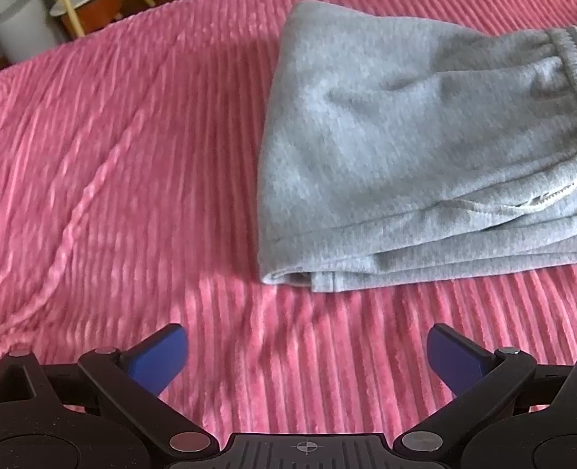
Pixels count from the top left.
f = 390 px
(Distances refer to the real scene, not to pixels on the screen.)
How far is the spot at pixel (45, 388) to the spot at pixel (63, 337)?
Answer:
28.2 centimetres.
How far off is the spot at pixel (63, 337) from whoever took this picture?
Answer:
30.3 centimetres.
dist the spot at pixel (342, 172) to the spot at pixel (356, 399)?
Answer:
15.4 centimetres.
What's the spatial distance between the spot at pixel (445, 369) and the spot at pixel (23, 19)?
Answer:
224.4 centimetres.
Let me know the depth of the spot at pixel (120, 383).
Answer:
7.9 centimetres.
